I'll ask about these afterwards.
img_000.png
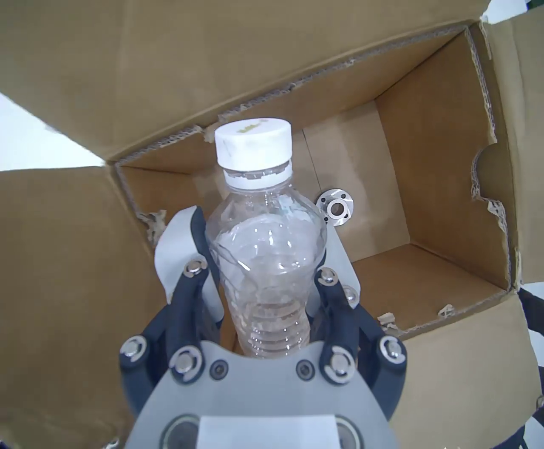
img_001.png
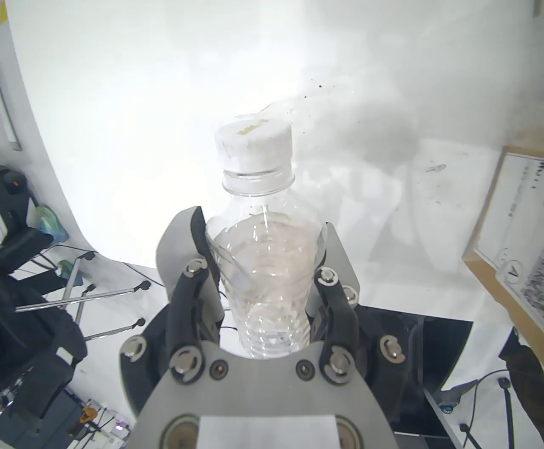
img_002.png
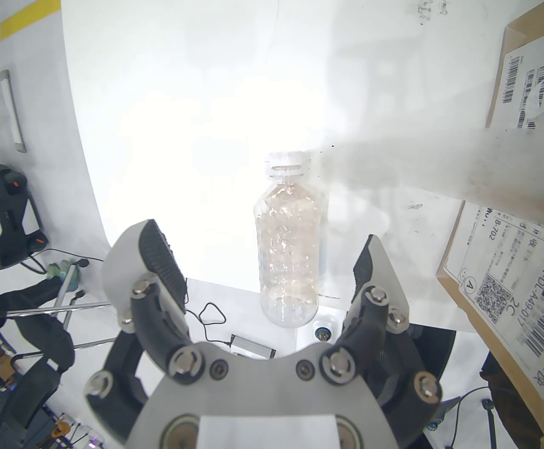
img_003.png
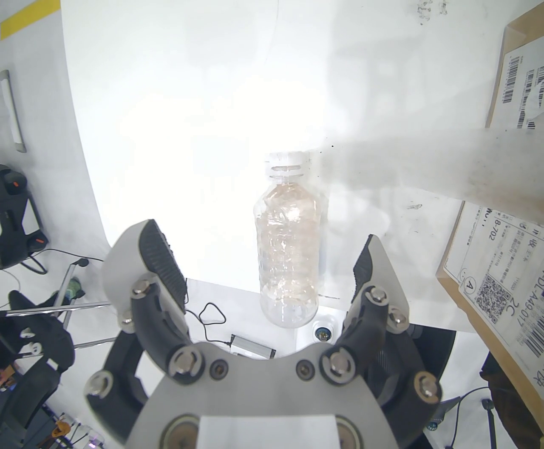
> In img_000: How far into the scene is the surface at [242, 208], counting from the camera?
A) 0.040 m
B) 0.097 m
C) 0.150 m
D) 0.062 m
B) 0.097 m
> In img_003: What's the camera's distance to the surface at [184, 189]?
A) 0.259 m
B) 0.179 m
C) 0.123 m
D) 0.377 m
A) 0.259 m
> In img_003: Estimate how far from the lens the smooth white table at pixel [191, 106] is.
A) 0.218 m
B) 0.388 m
A) 0.218 m
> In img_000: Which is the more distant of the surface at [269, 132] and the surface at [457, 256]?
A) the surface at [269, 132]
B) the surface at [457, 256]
B) the surface at [457, 256]
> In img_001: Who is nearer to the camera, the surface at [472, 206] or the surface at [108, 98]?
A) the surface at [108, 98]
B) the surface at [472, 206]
B) the surface at [472, 206]
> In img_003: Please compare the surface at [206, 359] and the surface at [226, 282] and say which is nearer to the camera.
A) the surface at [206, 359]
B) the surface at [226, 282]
A) the surface at [206, 359]
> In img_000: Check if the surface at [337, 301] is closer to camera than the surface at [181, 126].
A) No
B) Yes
B) Yes
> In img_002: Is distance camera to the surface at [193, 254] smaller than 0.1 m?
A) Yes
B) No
B) No
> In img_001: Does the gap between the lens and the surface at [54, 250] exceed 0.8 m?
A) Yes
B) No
A) Yes
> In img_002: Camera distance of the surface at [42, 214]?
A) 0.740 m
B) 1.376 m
B) 1.376 m
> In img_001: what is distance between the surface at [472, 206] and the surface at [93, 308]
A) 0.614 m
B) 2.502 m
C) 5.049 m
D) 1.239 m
B) 2.502 m
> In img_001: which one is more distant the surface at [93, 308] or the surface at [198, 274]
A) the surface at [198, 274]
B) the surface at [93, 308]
B) the surface at [93, 308]
